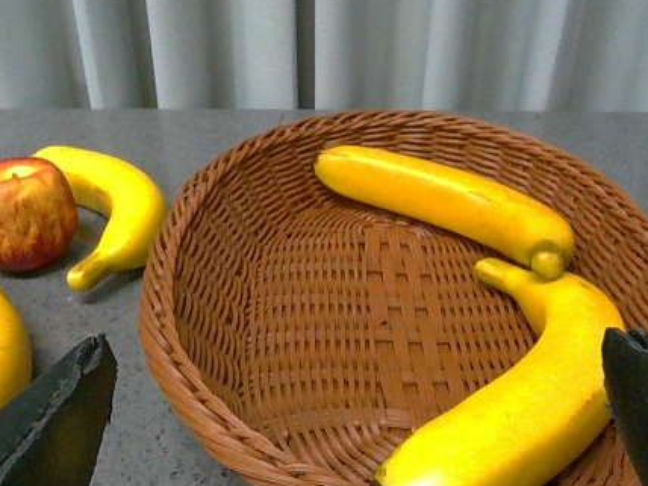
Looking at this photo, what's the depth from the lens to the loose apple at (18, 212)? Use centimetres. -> Roughly 36 centimetres from the viewpoint.
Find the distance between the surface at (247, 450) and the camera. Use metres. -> About 0.19 metres from the camera.
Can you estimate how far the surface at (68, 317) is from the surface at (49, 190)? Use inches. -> My estimate is 3 inches.
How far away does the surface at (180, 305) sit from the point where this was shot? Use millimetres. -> The depth is 277 millimetres.
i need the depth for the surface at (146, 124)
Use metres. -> Depth: 0.60 metres.
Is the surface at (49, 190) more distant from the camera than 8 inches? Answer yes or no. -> Yes.
